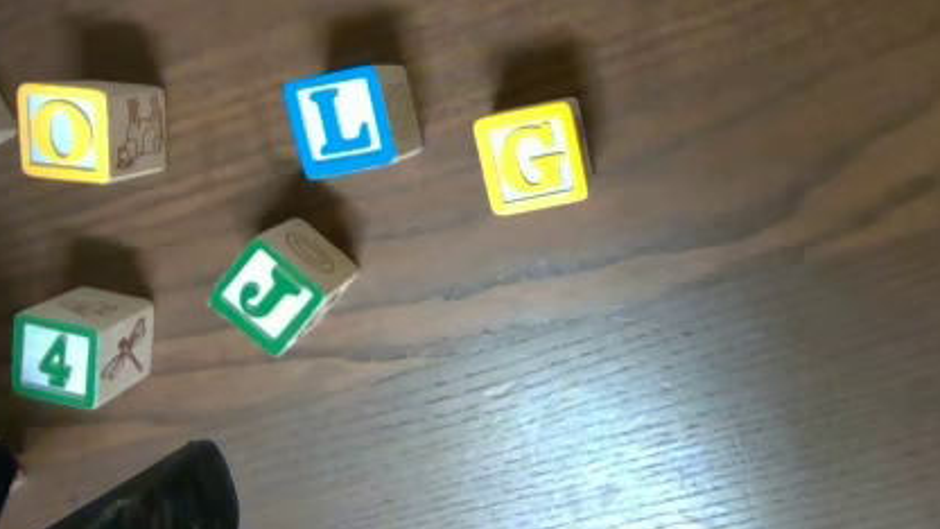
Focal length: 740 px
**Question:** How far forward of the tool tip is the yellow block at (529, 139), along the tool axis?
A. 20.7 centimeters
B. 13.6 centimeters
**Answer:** B.

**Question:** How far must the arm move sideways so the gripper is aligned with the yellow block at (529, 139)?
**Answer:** left 1.6 centimeters

